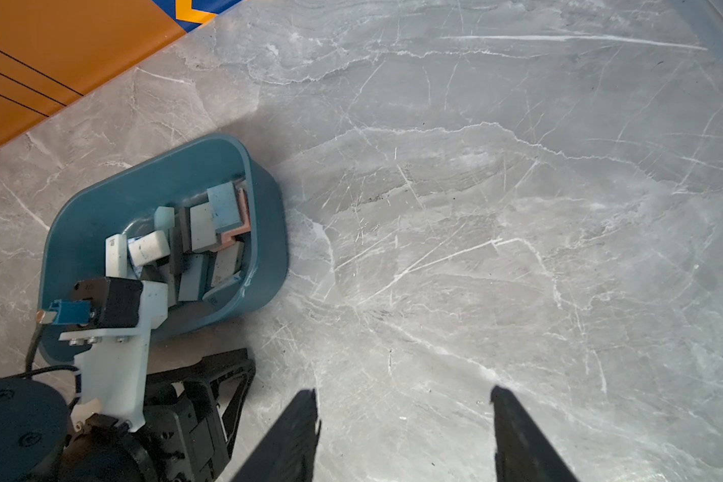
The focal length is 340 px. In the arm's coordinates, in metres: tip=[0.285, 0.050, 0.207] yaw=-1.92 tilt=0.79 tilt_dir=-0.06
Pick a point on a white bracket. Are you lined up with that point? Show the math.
White bracket: pixel (112, 369)
Going straight down, the gripper lands at: (474, 353)
Gap right in the picture ≈ -0.228 m
Gap up in the picture ≈ -0.009 m
Picture right, in the arm's axes = (cos(yaw), sin(yaw)) = (cos(-1.92), sin(-1.92)) = (-0.342, -0.940)
Picture up, in the arm's axes = (-sin(yaw), cos(yaw)) = (0.940, -0.342)
Move = gap right × picture right + gap up × picture up = -0.228 × (-0.342, -0.940) + (-0.009) × (0.940, -0.342) = (0.070, 0.217) m
Goal = tip + move = (0.285, 0.050) + (0.070, 0.217) = (0.355, 0.267) m
Length of the move = √(0.070² + 0.217²) = 0.228 m
Lined up (within 0.02 m)? 0.228 ≥ 0.02, so no
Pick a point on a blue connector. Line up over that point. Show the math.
Blue connector: pixel (69, 311)
Going straight down, the gripper lands at: (474, 353)
Gap right in the picture ≈ -0.246 m
Gap up in the picture ≈ 0.026 m
Picture right, in the arm's axes = (cos(yaw), sin(yaw)) = (cos(-1.92), sin(-1.92)) = (-0.342, -0.940)
Picture up, in the arm's axes = (-sin(yaw), cos(yaw)) = (0.940, -0.342)
Move = gap right × picture right + gap up × picture up = -0.246 × (-0.342, -0.940) + 0.026 × (0.940, -0.342) = (0.109, 0.222) m
Goal = tip + move = (0.285, 0.050) + (0.109, 0.222) = (0.394, 0.272) m
Length of the move = √(0.109² + 0.222²) = 0.247 m
Lined up before moving (within 0.02 m)? 0.247 ≥ 0.02, so no
